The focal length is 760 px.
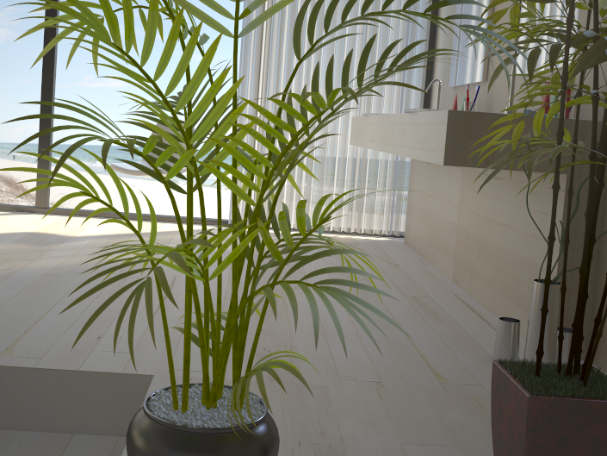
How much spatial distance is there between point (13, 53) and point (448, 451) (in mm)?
14028

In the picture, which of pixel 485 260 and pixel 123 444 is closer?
pixel 123 444

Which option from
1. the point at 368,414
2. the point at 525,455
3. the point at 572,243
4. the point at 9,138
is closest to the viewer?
the point at 525,455

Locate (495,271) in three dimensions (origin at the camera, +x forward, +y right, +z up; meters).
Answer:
(3.09, 0.77, -0.17)

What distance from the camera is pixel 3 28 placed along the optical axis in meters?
13.8

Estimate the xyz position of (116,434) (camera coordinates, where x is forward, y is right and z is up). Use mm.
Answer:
(2060, -499, -548)

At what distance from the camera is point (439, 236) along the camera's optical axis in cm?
401

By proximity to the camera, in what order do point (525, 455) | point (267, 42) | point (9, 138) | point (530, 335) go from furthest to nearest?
1. point (9, 138)
2. point (267, 42)
3. point (530, 335)
4. point (525, 455)

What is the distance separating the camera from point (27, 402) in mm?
2033

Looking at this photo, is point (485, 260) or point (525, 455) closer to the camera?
point (525, 455)

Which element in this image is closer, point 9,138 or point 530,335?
point 530,335

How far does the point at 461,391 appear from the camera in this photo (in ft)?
6.98

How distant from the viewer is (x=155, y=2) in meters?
1.02

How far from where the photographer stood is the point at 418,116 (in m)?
2.82

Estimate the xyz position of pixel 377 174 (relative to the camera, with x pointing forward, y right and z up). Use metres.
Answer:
(4.89, 0.47, 0.34)

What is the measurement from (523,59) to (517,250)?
939 mm

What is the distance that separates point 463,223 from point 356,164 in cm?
144

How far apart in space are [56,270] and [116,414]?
1361 millimetres

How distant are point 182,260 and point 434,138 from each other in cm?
169

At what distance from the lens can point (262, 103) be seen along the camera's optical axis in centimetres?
485

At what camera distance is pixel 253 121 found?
105 cm

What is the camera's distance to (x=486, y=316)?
9.98 feet

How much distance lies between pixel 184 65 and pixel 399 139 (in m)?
2.16
